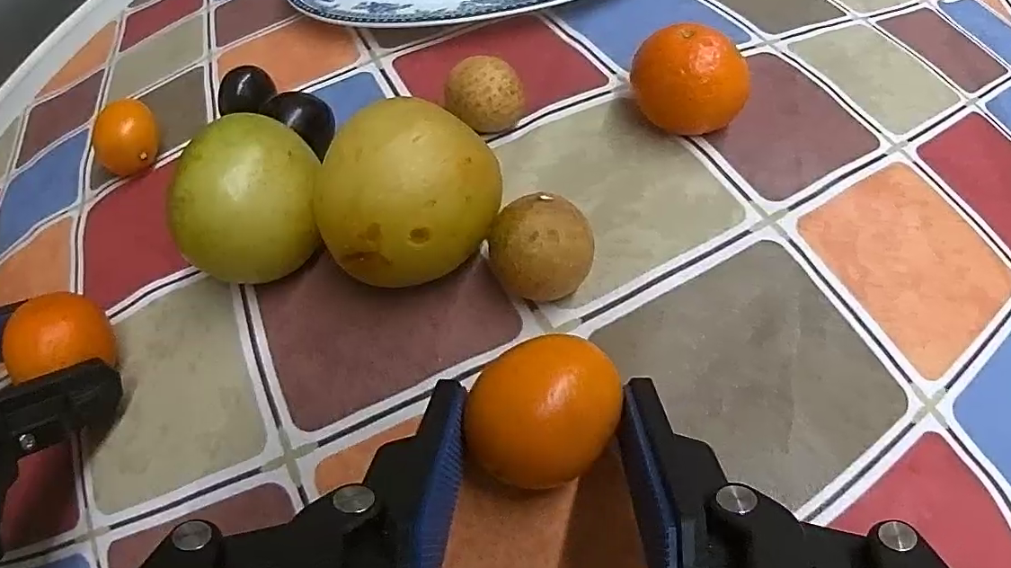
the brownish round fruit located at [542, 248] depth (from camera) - 5 in
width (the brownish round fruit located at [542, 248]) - 1 in
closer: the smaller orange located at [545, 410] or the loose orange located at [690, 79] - the smaller orange
